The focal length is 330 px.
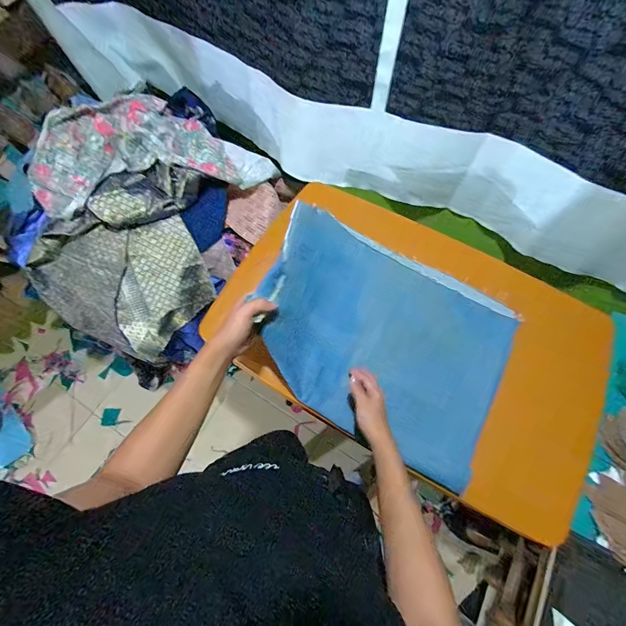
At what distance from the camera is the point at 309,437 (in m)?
1.265

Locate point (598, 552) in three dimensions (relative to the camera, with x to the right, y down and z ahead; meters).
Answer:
(0.524, 0.440, 0.597)

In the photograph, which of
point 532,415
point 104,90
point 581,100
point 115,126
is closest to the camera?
point 581,100

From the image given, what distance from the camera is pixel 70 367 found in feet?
4.531

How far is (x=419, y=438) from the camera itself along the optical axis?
583mm

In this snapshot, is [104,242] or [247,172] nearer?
[104,242]

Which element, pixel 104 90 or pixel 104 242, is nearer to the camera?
pixel 104 242

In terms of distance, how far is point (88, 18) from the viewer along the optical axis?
3.017ft

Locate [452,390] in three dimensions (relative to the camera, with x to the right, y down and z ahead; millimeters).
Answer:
(259, 144, 603)

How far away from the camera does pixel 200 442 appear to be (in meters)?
1.295

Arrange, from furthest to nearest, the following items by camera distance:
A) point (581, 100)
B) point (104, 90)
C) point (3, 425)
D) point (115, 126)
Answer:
point (3, 425) > point (104, 90) > point (115, 126) > point (581, 100)

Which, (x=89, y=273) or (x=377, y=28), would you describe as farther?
(x=89, y=273)

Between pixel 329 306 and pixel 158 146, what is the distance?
0.563 meters

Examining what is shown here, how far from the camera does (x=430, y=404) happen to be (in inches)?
23.64

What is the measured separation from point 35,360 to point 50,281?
0.799 meters

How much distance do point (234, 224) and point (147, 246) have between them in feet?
0.776

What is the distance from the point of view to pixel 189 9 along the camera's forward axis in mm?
788

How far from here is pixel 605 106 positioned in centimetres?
52.9

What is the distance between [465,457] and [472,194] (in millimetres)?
605

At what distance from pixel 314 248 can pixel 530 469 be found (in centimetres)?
60.6

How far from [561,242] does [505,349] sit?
0.337m

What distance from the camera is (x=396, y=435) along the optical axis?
1.934ft

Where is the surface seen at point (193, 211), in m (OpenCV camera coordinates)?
(-0.310, -0.263, 0.845)
